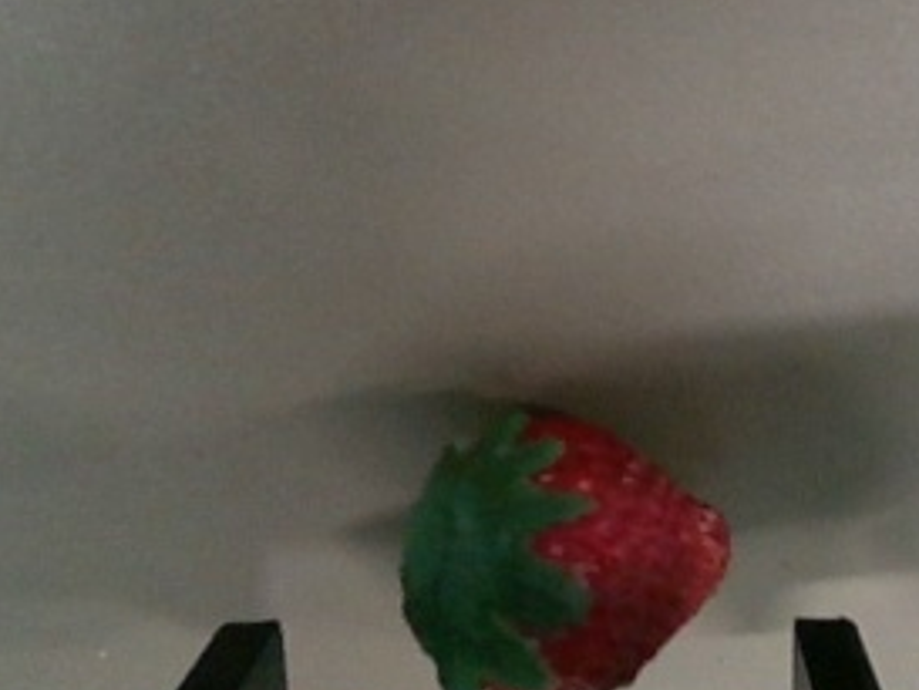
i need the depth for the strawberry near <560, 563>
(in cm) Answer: Depth: 13.8 centimeters.
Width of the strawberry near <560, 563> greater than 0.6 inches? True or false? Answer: True
